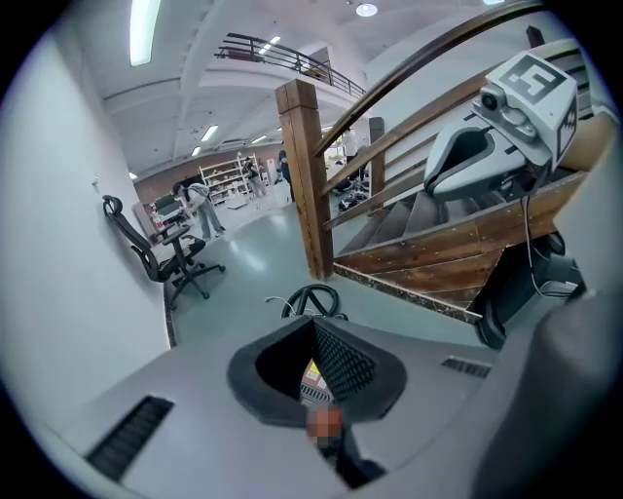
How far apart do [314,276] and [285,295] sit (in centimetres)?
28.7

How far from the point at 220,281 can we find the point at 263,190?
4.543m

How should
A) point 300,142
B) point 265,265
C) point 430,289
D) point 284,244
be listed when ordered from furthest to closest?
point 284,244 → point 265,265 → point 430,289 → point 300,142

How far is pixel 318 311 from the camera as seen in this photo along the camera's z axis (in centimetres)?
96.1

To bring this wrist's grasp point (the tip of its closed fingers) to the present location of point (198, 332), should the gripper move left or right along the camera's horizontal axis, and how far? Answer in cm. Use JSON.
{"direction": "left", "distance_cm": 86.4}

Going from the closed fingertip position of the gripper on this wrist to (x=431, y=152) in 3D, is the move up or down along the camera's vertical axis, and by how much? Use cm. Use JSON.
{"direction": "up", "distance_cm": 15.6}

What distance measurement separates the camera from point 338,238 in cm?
176.0

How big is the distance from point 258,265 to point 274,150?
5.818 meters

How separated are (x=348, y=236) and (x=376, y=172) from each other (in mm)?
935

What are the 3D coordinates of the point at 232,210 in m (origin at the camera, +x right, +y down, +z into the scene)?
(-2.860, -1.308, 4.843)

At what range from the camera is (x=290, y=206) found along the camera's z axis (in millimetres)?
3206

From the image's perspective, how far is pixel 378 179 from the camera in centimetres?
177.9

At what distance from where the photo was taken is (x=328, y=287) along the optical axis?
1.098 metres

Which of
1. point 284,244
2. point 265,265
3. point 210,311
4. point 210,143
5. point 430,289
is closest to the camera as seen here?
point 430,289

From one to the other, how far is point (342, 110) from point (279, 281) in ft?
17.308

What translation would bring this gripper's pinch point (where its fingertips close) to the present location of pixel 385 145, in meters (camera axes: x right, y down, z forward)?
(0.284, -0.450, 0.367)

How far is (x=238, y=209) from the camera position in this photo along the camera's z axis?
466.5cm

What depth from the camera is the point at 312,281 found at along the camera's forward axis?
3.971 ft

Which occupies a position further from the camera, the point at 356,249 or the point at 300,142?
the point at 356,249

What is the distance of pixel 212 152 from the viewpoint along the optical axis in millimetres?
4620

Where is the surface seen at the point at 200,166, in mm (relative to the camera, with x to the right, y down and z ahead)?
(-4380, -3151, 4531)

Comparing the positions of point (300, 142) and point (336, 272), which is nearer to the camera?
point (300, 142)

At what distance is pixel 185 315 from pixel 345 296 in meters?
1.376

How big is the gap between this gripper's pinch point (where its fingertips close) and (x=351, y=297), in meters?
1.006

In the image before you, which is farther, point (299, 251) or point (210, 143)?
point (210, 143)

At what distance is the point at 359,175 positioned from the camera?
3771 millimetres

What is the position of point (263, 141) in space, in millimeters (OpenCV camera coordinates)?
(-1972, -4270, 5108)
